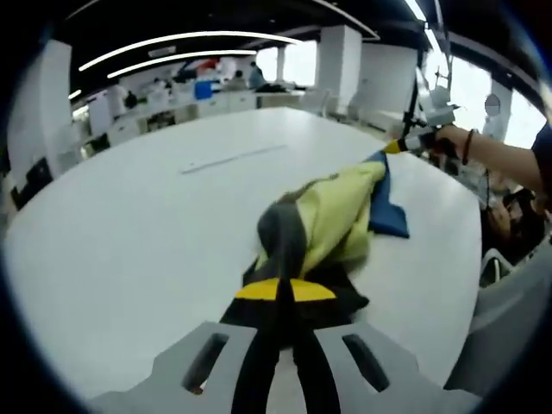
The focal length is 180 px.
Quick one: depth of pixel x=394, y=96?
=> approximately 3.243 metres
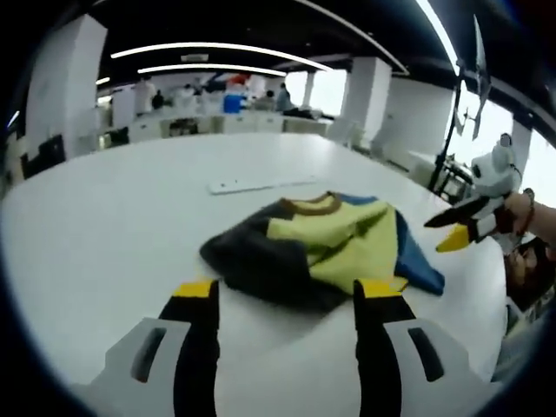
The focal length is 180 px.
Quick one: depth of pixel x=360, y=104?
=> approximately 3.555 metres
